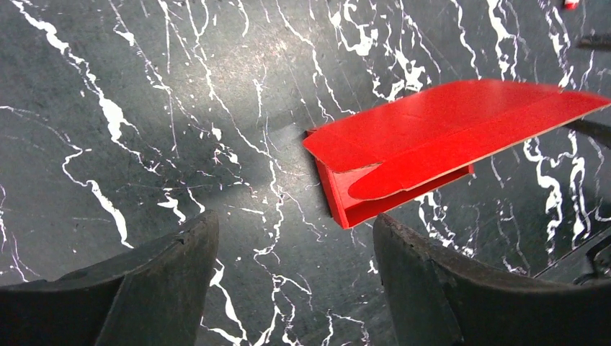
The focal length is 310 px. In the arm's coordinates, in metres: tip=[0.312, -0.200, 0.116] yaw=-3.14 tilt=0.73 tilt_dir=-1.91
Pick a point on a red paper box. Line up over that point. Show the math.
Red paper box: at (401, 148)
Spot straight below the gripper: (259, 174)
Error right in the picture ≈ 0.058 m
Error up in the picture ≈ 0.030 m
Picture right, in the arm's axes = (cos(yaw), sin(yaw)) = (cos(-3.14), sin(-3.14)) = (-1.000, -0.002)
Picture up, in the arm's axes = (-sin(yaw), cos(yaw)) = (0.002, -1.000)
Move = error right · picture right + error up · picture up = 0.058 · (-1.000, -0.002) + 0.030 · (0.002, -1.000) = (-0.058, -0.030) m
Goal = tip + move = (0.312, -0.200) + (-0.058, -0.030) = (0.254, -0.230) m
Length of the move = √((-0.058)² + (-0.030)²) = 0.065 m
Lined up already (within 0.02 m)? 0.065 ≥ 0.02, so no
